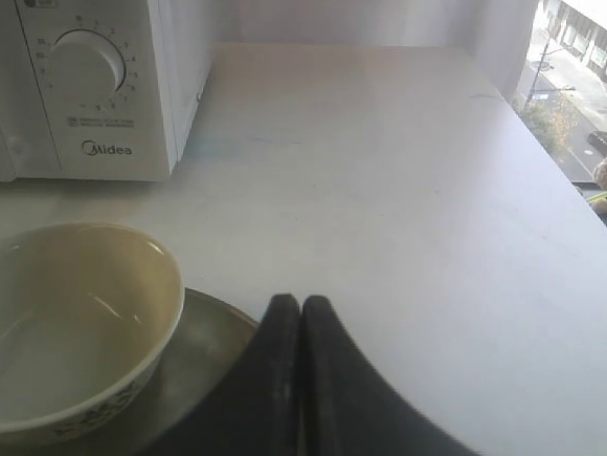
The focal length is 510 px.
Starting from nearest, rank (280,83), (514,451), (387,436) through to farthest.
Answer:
1. (387,436)
2. (514,451)
3. (280,83)

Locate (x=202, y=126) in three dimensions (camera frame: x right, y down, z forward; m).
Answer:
(-0.103, -0.104, 0.522)

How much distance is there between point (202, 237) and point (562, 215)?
0.290m

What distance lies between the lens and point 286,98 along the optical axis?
58.7cm

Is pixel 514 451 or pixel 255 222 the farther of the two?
pixel 255 222

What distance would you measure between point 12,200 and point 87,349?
0.183m

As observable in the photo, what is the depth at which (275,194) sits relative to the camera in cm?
43.2

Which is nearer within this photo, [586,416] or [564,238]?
[586,416]

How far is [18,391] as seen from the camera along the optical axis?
265 mm

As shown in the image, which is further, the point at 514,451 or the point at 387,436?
the point at 514,451

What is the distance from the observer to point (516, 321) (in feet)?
1.085

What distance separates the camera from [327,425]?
0.232 feet

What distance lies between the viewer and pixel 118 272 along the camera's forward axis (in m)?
0.297

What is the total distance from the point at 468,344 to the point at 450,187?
17.7 cm

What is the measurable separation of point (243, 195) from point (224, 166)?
0.167 ft

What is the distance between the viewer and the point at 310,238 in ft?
1.270

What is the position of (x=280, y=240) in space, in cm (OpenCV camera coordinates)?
(-1.7, 0.9, 38.3)

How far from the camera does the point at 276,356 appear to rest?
89 millimetres

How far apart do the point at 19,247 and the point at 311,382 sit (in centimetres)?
24.8

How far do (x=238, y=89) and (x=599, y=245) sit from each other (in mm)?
402

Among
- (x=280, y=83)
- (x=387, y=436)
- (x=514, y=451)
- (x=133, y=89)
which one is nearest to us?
(x=387, y=436)

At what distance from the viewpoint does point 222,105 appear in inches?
22.21

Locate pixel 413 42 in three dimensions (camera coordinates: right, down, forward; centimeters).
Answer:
(16.7, -28.0, 77.1)
